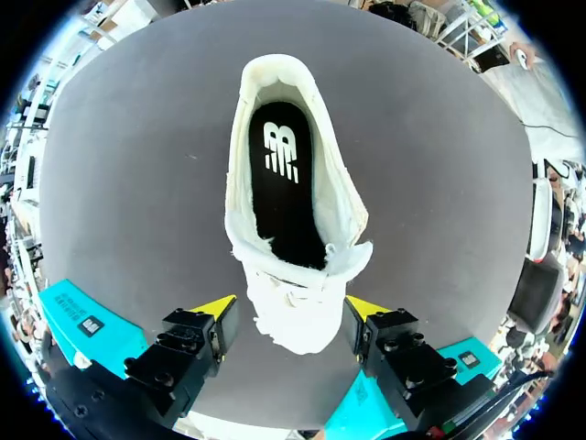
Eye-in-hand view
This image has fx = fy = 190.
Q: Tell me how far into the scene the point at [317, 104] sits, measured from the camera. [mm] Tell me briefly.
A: The point at [317, 104] has a depth from the camera of 113 mm.
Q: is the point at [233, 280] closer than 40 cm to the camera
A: yep
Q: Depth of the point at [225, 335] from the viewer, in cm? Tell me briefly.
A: The distance between the lens and the point at [225, 335] is 8.3 cm.
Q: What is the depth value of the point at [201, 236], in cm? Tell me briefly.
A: Measured from the camera, the point at [201, 236] is 22.0 cm away.
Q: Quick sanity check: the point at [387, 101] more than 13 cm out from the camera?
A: yep
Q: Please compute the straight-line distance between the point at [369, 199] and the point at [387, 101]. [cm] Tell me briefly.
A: The estimated distance from the point at [387, 101] to the point at [369, 199] is 14.1 cm.
